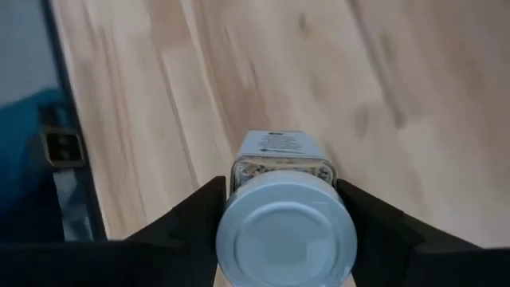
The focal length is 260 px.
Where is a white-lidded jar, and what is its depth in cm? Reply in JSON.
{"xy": [284, 223], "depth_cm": 8.0}
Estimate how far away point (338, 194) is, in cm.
9.3
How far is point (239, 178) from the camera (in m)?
0.101
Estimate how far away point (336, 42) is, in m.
0.277
